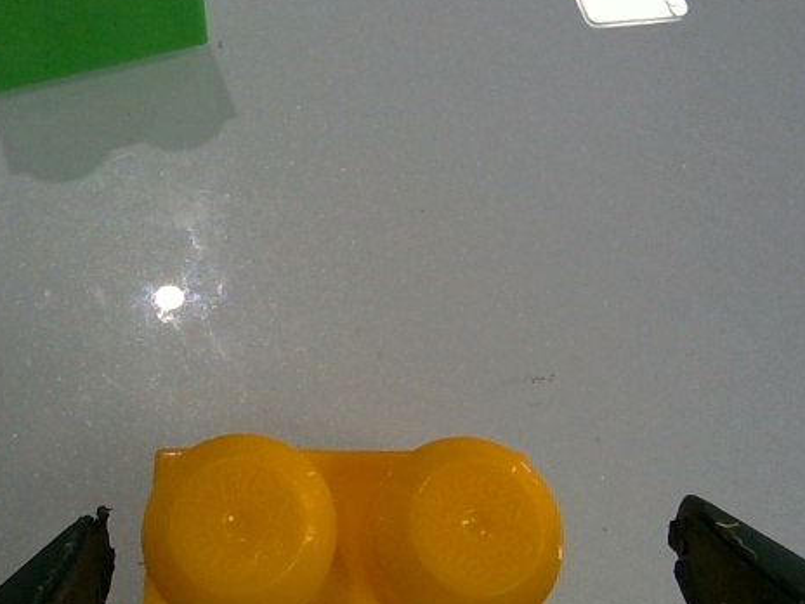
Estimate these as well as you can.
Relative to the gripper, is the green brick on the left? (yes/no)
Yes.
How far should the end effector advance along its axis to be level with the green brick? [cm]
11.4
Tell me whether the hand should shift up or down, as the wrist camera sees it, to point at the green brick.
up
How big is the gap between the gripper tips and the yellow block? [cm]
0.7
